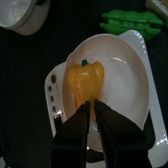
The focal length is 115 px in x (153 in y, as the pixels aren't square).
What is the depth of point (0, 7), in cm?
22.1
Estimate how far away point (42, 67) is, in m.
0.244
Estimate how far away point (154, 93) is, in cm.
15.8
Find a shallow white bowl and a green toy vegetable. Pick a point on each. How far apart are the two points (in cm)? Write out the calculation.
Shallow white bowl: at (128, 87), depth ≈ 16.1 cm
Green toy vegetable: at (131, 21), depth ≈ 17.0 cm
Difference in the image plane ≈ 7.4 cm
Depth difference = 17.0 - 16.1 = 0.9 cm
Distance = sqrt(difference in the image plane^2 + depth difference^2) = sqrt(7.4^2 + 0.9^2) = 7.5 cm
